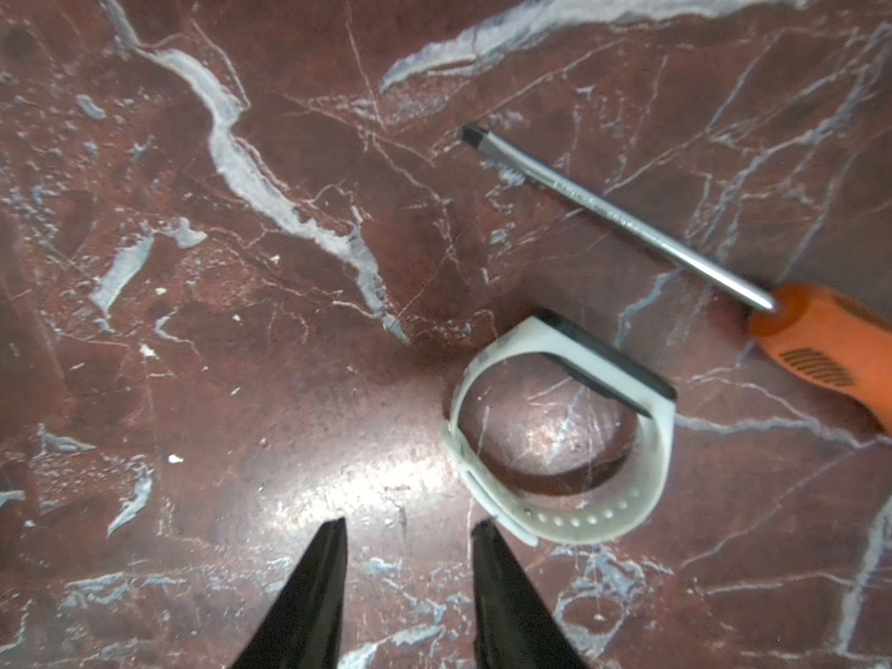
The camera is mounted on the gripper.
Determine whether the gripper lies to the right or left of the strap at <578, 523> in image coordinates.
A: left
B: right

A

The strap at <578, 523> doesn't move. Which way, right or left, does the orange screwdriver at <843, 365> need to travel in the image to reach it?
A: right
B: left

B

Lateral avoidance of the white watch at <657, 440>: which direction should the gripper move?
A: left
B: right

A

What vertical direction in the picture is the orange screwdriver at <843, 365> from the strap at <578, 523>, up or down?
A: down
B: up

B

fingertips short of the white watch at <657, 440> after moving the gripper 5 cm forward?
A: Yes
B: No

B

